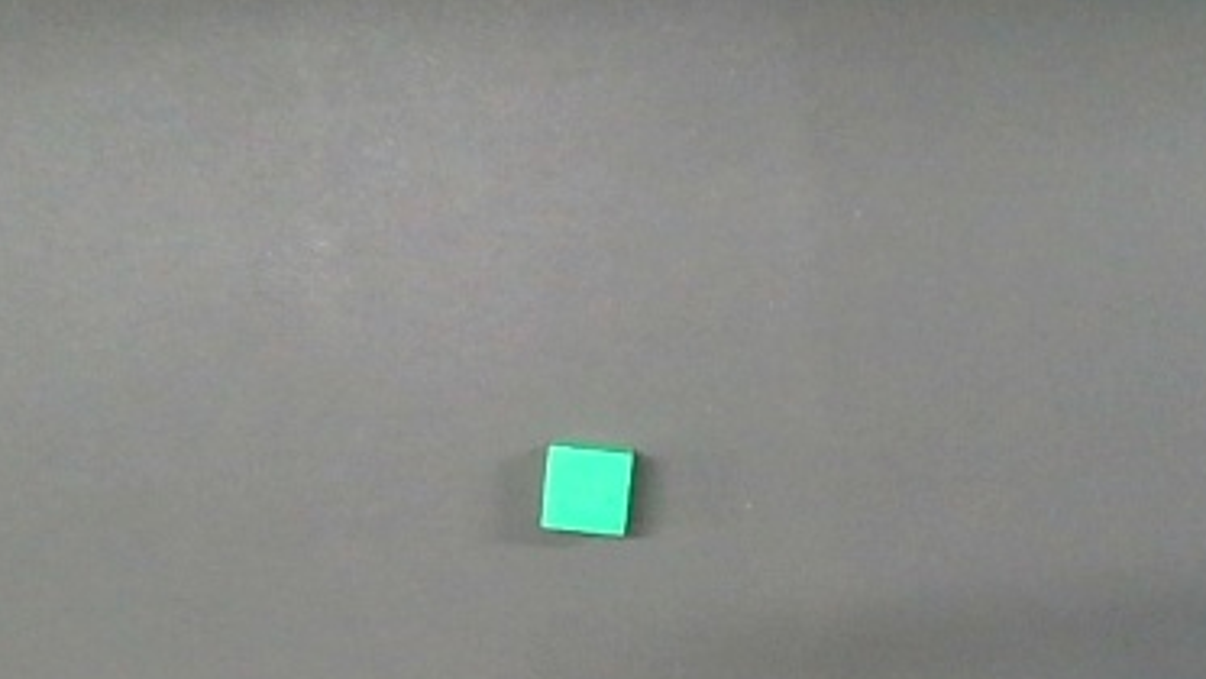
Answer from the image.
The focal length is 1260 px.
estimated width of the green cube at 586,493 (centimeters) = 3.9
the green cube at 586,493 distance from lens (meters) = 0.537
